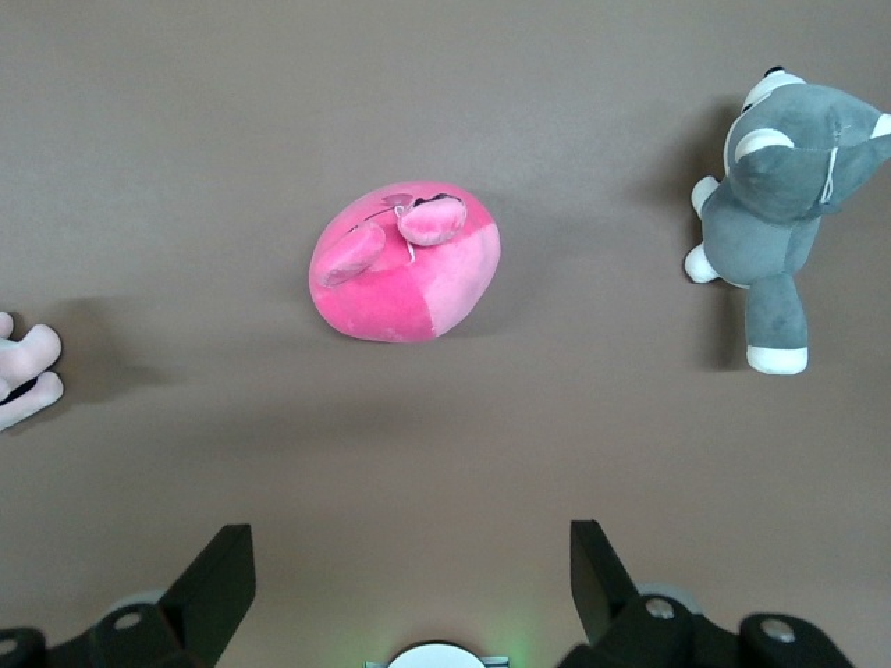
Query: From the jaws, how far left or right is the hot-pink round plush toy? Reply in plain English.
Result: Probably 0.9 in to the left.
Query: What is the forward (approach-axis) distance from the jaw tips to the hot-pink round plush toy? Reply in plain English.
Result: 11.3 in ahead.
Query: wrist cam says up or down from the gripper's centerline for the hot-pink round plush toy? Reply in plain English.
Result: The gripper should go up.
